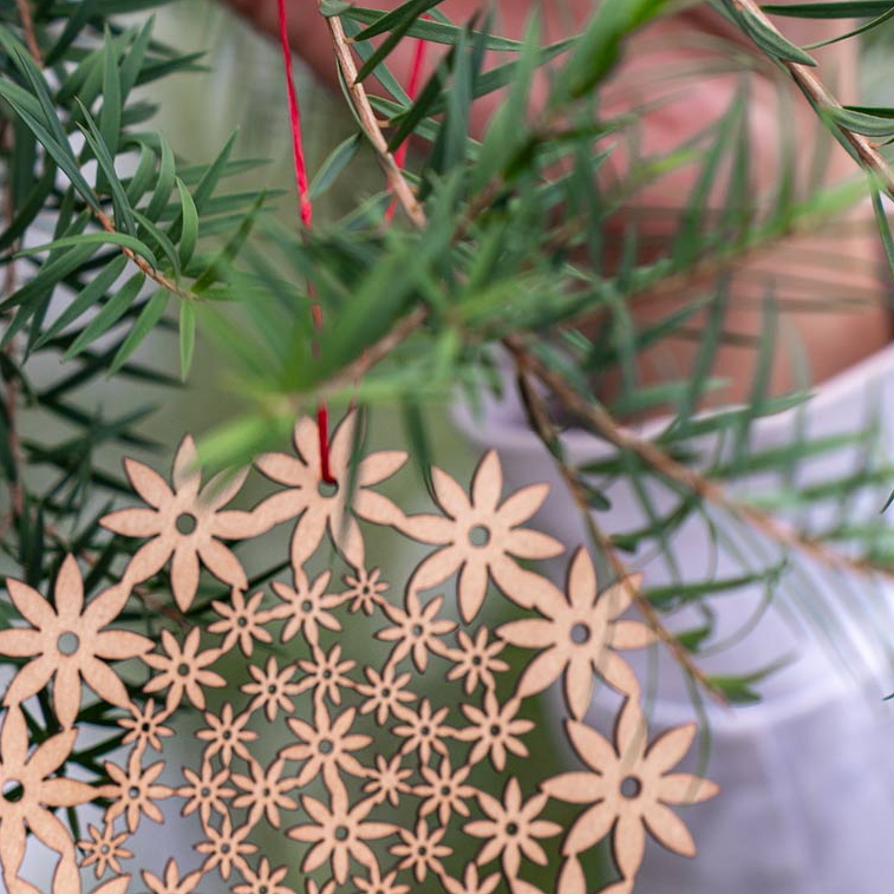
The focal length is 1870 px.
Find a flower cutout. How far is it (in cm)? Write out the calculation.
Location: (630, 789)
Opposite edges: (624, 706), (639, 867)
Size in the image = √((639 - 624)² + (867 - 706)²) = 162 px
True size ≈ 2.2 cm
Depth = focal length × true size / size in the image = 1870 × 2.2 / 162 = 25.4 cm
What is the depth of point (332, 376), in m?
0.164
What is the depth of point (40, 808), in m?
0.238
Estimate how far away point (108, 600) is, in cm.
23.4
